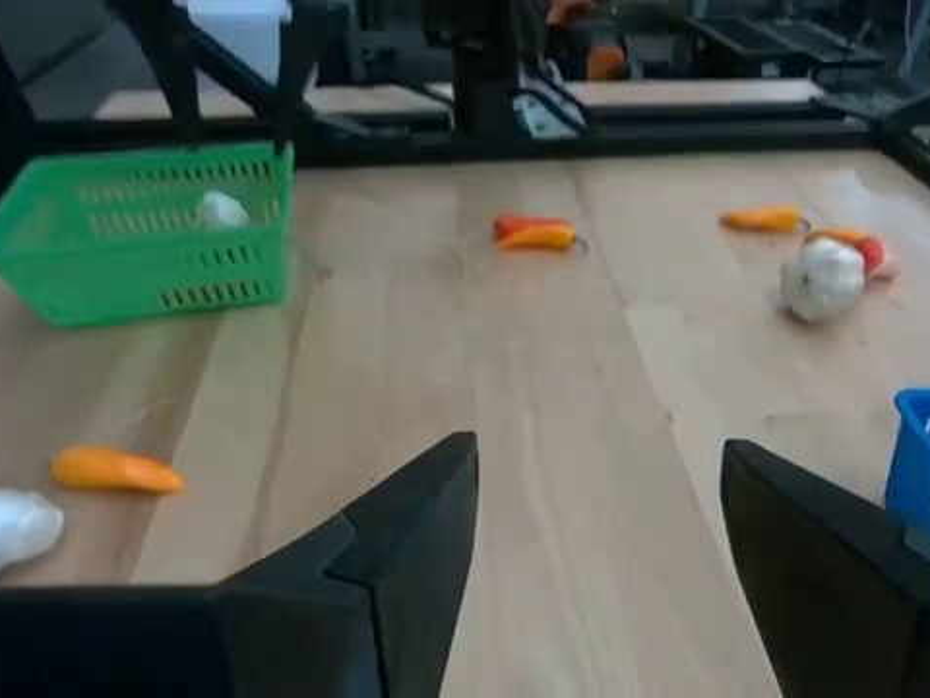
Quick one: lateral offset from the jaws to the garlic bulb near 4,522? Left by 8.4 in
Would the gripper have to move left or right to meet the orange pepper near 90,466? Left
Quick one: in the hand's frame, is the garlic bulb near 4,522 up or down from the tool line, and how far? Down by 3.3 in
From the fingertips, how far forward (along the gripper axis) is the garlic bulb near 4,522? Around 3.8 in
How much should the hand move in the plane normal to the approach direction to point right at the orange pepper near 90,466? Left by 8.2 in; down by 3.3 in
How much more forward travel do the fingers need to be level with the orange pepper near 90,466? Around 5.4 in
